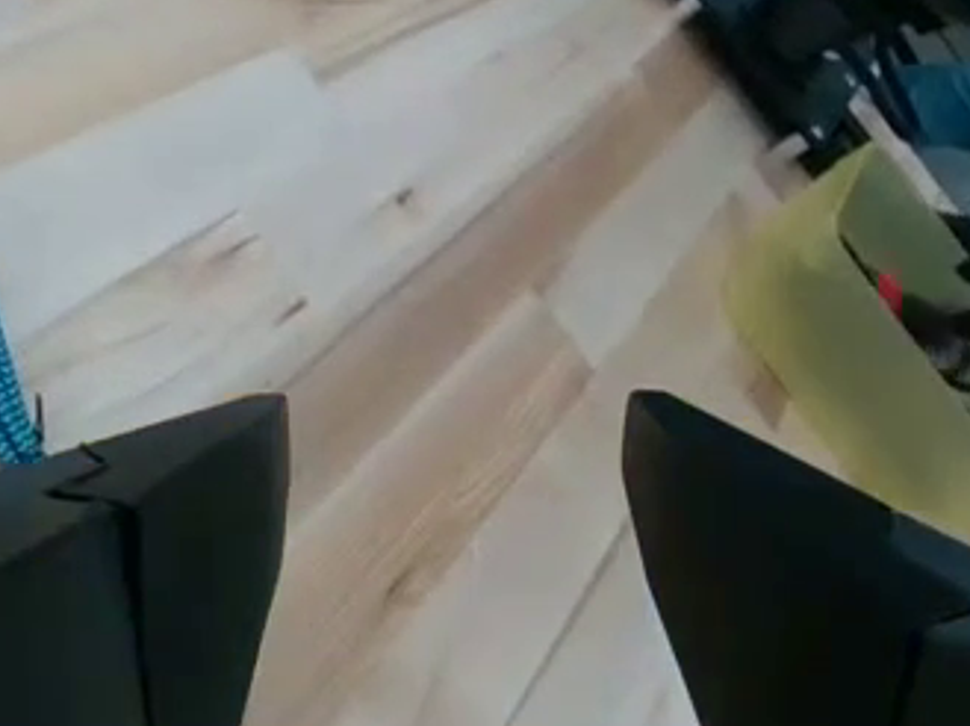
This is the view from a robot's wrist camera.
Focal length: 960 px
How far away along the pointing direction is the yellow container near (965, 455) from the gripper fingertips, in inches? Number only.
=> 11.4
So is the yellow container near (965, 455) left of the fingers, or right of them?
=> right
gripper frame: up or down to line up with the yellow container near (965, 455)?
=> down
